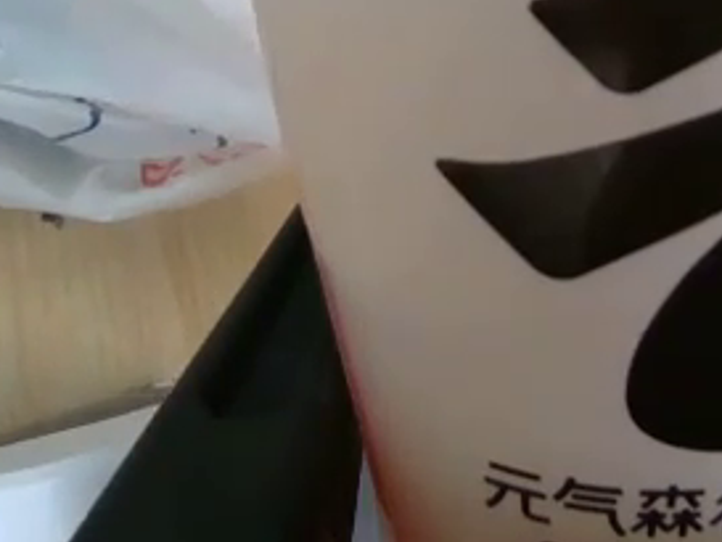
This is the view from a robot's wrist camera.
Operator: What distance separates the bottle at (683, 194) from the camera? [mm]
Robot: around 56 mm
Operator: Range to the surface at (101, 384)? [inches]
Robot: around 8.2 in
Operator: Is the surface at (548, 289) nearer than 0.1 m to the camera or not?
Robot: yes
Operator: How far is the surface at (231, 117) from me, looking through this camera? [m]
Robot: around 0.209 m
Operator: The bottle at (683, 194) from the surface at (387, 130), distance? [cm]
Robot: around 2.1 cm
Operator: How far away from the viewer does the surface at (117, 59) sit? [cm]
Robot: around 18.1 cm
